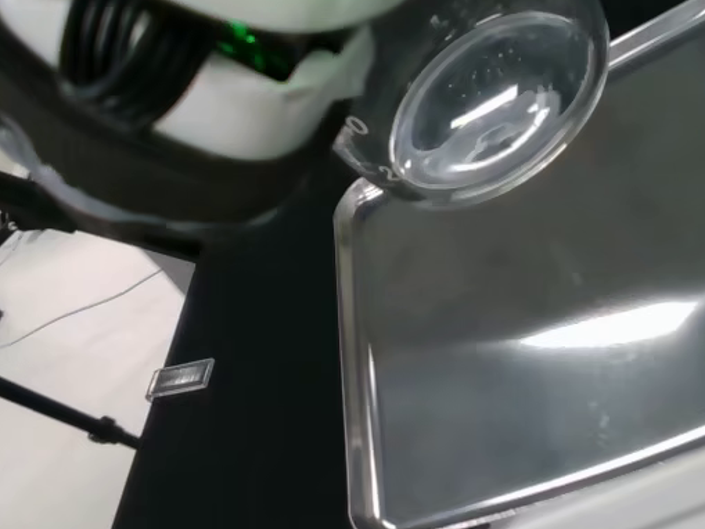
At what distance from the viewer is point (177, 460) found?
1.492 feet

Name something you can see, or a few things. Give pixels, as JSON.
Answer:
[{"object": "beaker", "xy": [499, 107]}]

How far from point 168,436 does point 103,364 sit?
1.72 meters

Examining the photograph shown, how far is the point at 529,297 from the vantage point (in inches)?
11.35

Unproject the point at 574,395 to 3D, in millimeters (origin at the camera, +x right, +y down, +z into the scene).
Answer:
(67, 40, 255)

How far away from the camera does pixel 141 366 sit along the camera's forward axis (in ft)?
6.59

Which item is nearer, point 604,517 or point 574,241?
point 604,517

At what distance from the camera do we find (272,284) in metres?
0.49

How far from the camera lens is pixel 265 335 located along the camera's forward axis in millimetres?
471

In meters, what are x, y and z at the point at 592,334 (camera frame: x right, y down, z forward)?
(0.076, 0.022, 0.265)

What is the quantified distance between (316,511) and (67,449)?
1818 millimetres

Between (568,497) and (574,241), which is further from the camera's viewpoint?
(574,241)

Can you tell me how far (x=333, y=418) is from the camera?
403 mm

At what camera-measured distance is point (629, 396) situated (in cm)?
24.5

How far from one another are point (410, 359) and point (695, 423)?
0.335ft

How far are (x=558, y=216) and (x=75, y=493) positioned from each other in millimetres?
1832

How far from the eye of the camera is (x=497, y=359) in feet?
0.92
